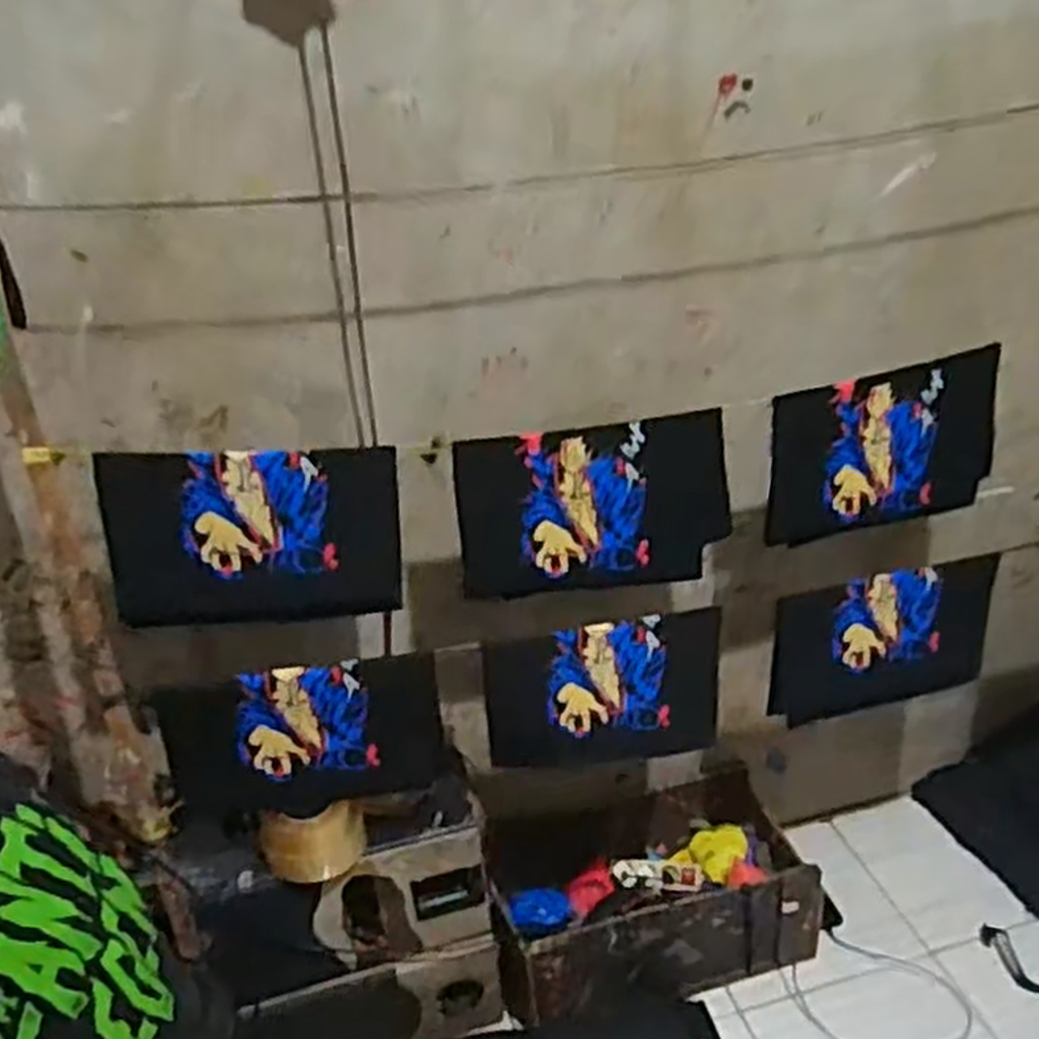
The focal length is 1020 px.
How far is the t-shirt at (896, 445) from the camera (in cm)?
157.8
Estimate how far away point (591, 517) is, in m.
1.448
